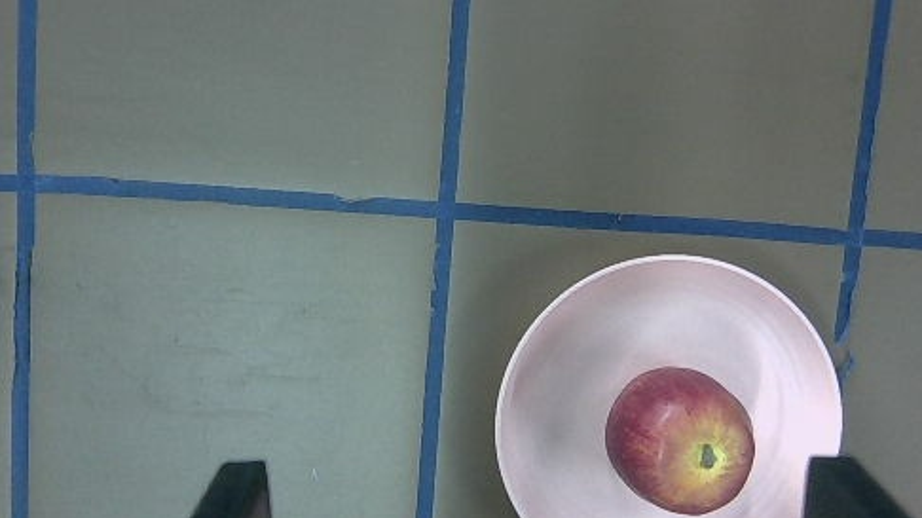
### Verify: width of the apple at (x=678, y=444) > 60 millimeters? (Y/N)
Y

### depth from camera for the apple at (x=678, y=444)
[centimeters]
45.1

